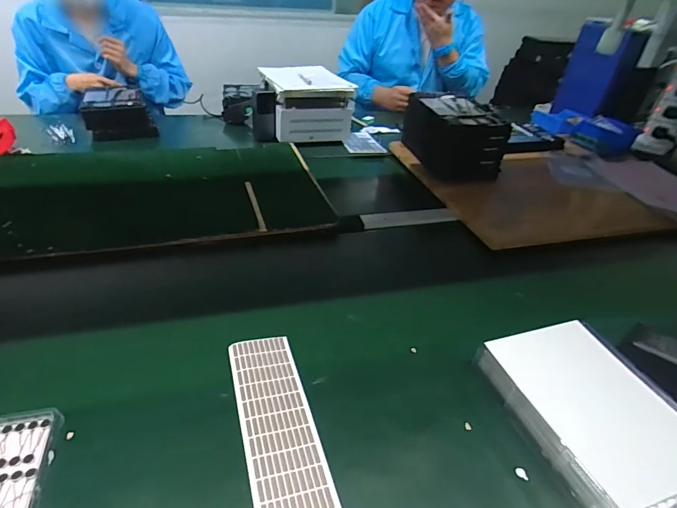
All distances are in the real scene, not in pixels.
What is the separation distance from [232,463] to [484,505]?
25.5cm

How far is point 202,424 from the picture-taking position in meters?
0.43

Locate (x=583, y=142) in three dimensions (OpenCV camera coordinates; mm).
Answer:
(694, -318, 1200)

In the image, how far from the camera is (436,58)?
1.46 meters

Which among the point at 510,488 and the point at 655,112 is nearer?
the point at 510,488

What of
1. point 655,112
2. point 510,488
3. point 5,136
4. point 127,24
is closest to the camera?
point 510,488

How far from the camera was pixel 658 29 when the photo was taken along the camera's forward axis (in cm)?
119.9

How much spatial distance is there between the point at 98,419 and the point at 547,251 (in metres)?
0.75

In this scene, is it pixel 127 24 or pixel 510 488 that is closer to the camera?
pixel 510 488

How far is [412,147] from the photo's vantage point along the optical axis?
1050 mm

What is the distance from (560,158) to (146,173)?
3.449ft

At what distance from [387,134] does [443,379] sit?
841 mm

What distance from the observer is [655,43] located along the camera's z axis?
1.21m

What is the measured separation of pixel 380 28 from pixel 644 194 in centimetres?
96.0

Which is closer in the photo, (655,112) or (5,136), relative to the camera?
(5,136)

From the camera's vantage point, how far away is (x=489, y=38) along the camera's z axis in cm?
203.5

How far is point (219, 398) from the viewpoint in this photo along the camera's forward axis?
45.6 cm

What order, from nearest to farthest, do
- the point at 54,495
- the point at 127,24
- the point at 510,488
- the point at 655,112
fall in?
the point at 54,495 → the point at 510,488 → the point at 127,24 → the point at 655,112

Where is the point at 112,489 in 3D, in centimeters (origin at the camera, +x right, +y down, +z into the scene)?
(-22.0, 22.8, 36.7)

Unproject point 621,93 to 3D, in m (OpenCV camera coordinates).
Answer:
(0.915, -0.525, 1.378)

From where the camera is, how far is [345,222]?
78.5 centimetres

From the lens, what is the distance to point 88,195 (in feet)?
2.48

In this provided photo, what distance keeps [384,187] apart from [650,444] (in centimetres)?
107.7
